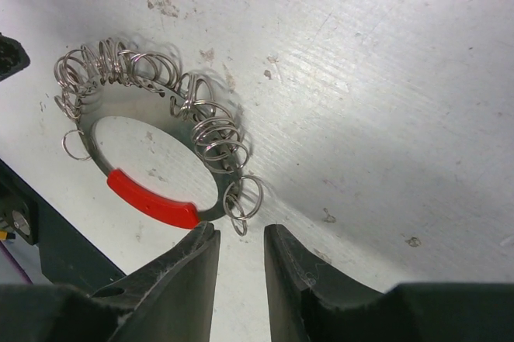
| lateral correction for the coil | Left: 3.1 inches |
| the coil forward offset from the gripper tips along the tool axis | 3.9 inches |
